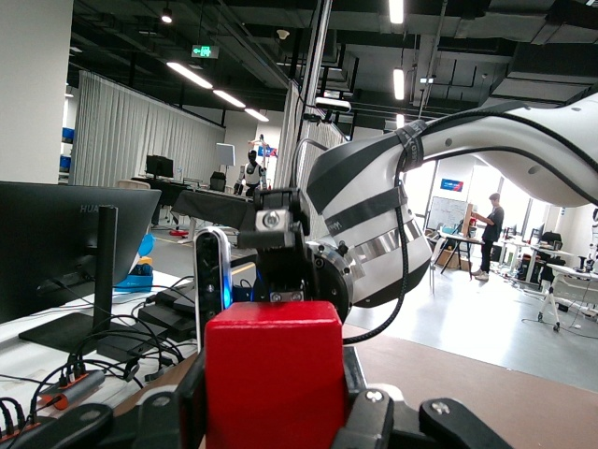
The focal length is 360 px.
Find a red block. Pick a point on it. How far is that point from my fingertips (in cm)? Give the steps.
Where the fingertips would meet: pixel (279, 365), depth ≈ 16.4 cm
Red block: pixel (275, 374), depth ≈ 12.7 cm
Forward = object depth - fingertip depth = 12.7 - 16.4 = -3.7 cm
Right of the fingertips ≈ 0.1 cm
Down from the fingertips ≈ -1.1 cm
Distance = √(forward² + right² + down²) = √((-3.7)² + 0.1² + (-1.1)²) = 3.9 cm
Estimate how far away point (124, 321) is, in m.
0.983
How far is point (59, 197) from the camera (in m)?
0.767
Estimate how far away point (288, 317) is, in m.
0.134
